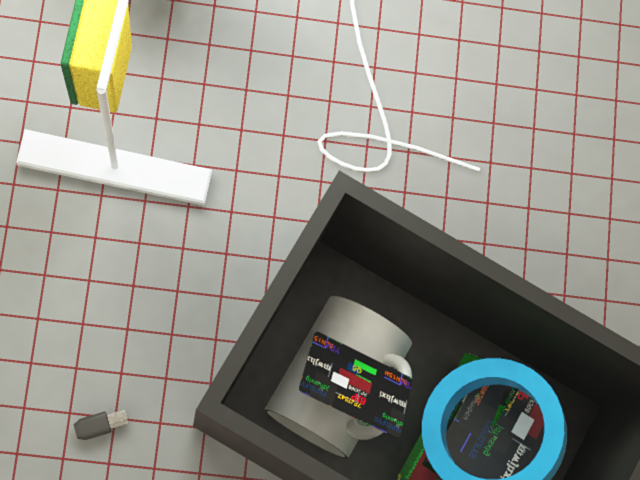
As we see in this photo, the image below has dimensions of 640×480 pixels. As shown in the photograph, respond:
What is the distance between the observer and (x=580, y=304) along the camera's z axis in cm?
109.2

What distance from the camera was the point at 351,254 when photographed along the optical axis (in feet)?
3.47

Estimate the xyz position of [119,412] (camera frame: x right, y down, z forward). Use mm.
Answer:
(-162, 139, 1020)

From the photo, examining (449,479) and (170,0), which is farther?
(170,0)

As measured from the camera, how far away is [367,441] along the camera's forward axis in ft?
3.42

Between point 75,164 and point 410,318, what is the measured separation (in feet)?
1.02

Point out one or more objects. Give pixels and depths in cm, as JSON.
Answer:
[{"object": "plug", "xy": [99, 424], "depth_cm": 101.3}]

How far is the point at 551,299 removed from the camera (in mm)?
913

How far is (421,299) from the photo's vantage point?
106.9 centimetres

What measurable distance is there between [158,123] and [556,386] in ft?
1.33

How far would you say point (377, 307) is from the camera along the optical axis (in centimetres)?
106.8

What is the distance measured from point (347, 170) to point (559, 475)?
1.029 ft

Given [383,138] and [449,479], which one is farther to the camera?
[383,138]

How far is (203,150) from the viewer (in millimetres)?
1084

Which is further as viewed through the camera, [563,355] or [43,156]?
[43,156]

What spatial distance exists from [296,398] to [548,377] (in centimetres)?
23.3

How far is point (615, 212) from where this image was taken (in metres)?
1.11

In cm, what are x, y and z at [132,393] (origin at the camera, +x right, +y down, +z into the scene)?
(-15.3, 12.6, 103.3)
